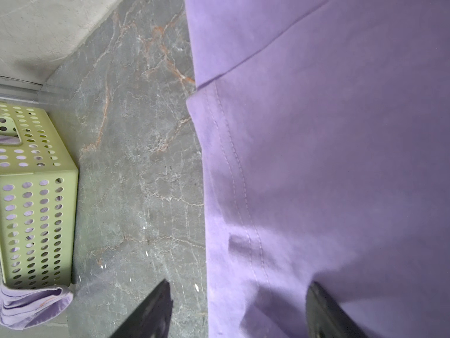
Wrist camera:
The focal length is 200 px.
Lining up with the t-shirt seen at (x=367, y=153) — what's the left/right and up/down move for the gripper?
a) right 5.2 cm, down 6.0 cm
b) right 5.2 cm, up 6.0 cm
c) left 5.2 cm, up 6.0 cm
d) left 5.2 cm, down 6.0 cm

b

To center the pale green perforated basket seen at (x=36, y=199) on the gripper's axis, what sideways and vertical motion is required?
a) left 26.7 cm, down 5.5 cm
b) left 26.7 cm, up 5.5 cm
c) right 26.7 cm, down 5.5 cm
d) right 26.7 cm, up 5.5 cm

a

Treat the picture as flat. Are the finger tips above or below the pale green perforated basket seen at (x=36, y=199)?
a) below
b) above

a

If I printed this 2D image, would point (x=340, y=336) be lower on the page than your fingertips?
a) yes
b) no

a

